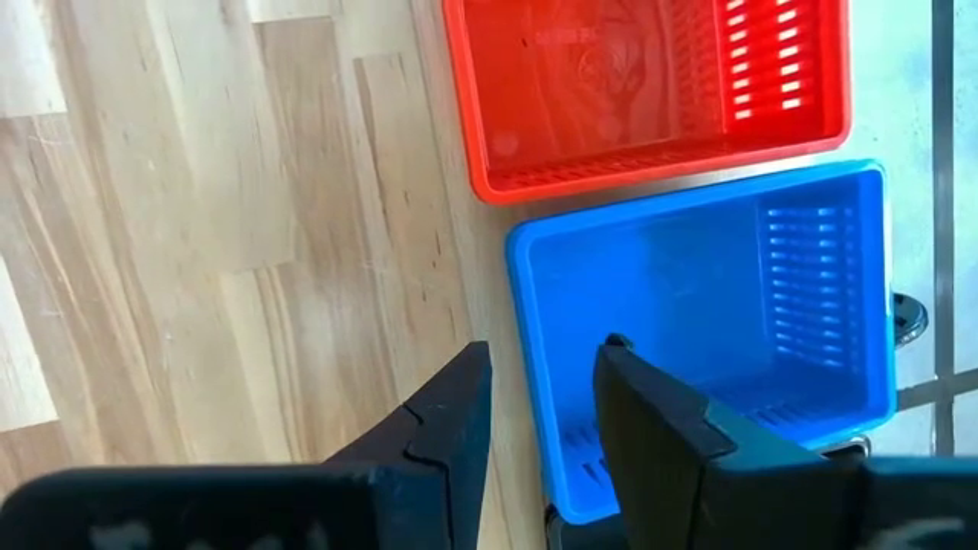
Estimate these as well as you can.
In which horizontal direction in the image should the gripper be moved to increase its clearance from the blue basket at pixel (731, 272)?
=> Left.
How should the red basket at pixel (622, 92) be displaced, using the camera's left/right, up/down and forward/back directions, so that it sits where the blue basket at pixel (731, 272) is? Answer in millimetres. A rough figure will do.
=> 76 mm to the right, 104 mm down, 28 mm forward.
